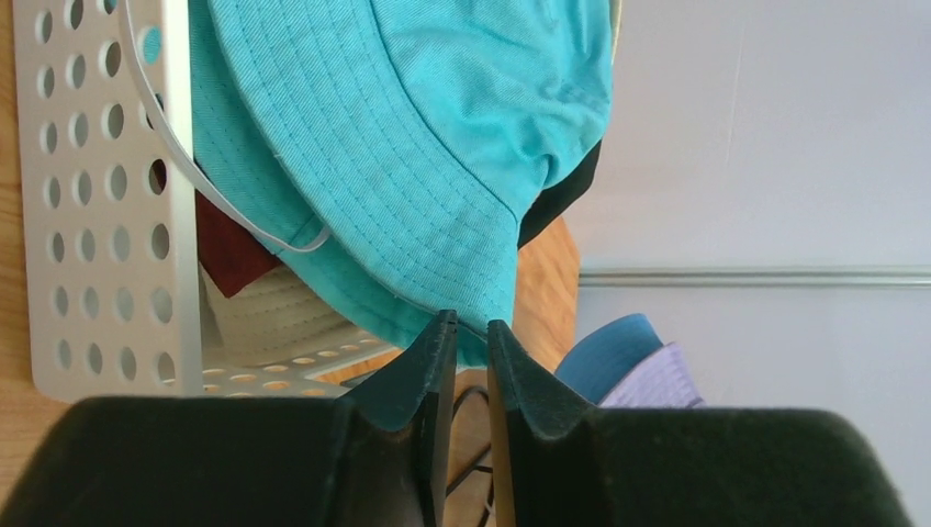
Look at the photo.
Question: In camera depth, does carrying the beige hat near (275,318) to the blue hat near (615,344) take it farther from the lens or closer to the lens?
1. closer
2. farther
Answer: 2

Question: Is the blue hat near (615,344) to the right of the robot's fingers?
1. Yes
2. No
Answer: 1

Question: As the image shows it, is the blue hat near (615,344) left or right of the beige hat near (275,318)?
1. right
2. left
Answer: 1

